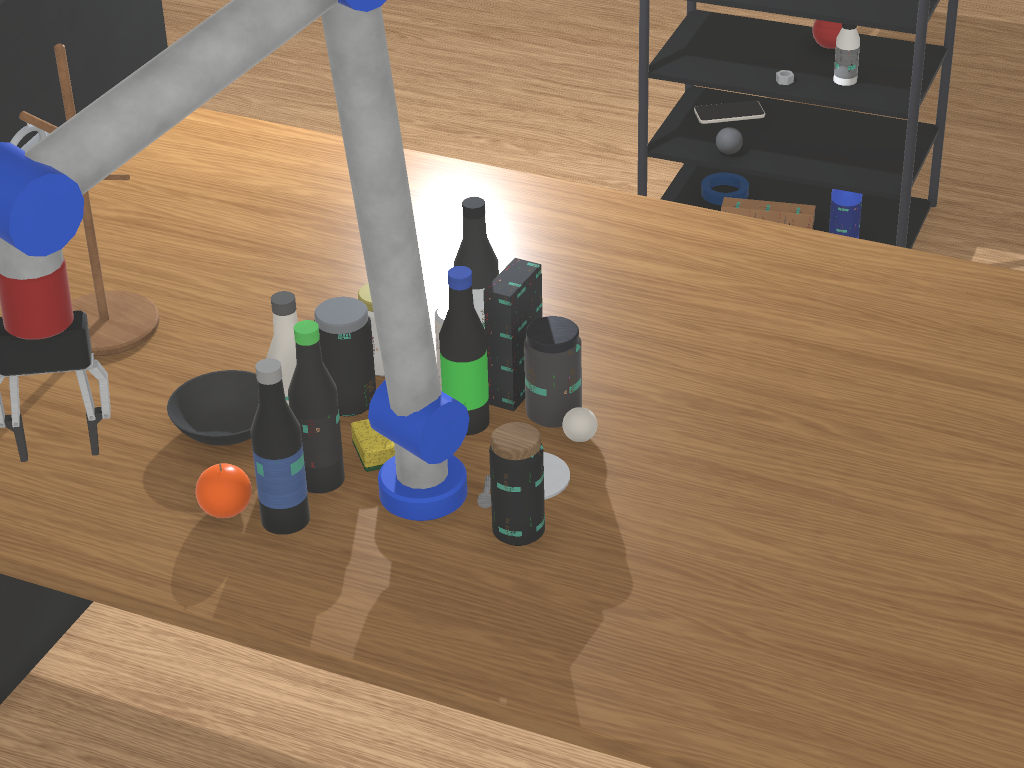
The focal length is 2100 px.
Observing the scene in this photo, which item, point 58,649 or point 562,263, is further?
point 58,649

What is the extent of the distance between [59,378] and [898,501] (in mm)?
1131

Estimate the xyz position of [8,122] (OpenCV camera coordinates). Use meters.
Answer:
(-0.741, -0.385, 3.088)

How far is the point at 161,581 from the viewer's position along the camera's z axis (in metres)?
2.497

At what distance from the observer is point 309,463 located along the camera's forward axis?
8.533 ft

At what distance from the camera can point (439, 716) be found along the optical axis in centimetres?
336.7

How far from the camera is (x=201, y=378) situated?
9.085 ft

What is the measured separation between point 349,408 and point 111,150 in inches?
31.45

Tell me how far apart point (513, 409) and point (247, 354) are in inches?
15.51

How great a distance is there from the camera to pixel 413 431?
2499 mm

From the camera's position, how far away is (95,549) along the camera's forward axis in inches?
100.34

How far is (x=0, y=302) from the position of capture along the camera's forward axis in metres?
2.038

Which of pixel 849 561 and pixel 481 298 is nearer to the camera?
pixel 849 561

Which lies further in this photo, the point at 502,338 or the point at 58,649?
the point at 58,649

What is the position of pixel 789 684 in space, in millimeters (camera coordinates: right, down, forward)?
(308, 333, 2327)

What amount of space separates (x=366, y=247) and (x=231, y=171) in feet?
3.261

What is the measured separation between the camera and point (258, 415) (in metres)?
2.482
